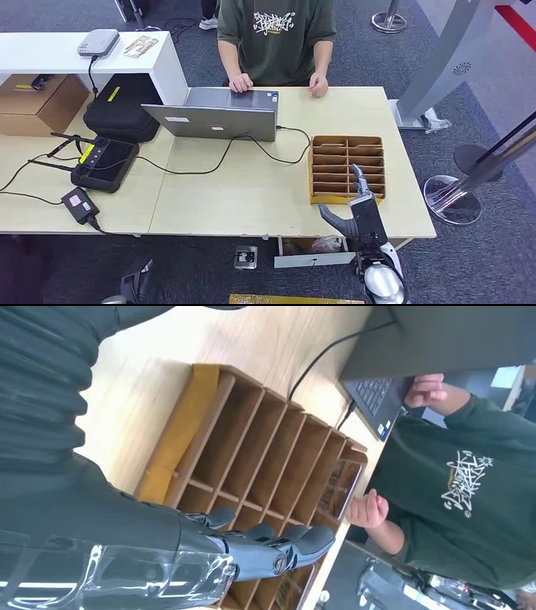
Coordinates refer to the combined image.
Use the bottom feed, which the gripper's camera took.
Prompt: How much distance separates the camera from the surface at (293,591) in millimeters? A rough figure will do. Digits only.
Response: 263

